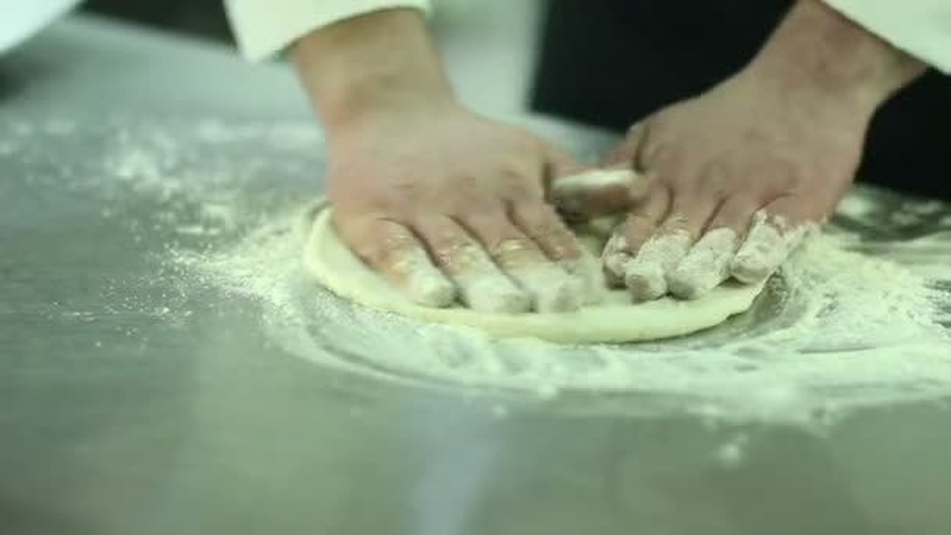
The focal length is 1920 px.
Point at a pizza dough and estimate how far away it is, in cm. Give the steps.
Location: (529, 324)
Endpoints: (307, 268), (745, 308)
Apparent size = √((745 − 307)² + (308 − 268)²) = 440 px
True size ≈ 24.0 cm
Distance = focal length × true size ÷ apparent size = 1920 × 24.0 ÷ 440 = 104.7 cm
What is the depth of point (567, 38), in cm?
144.2
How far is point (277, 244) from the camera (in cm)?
117.3
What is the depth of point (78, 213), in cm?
122.1
